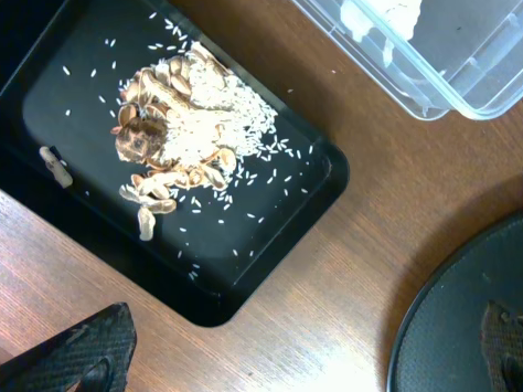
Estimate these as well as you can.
Query: right shift needed to reach the black tray near x=31, y=39? Return a boolean.
Result: False
Query: How far ahead along the tool axis is the black tray near x=31, y=39 from the TCP in cm? Just the number.
Result: 23.3
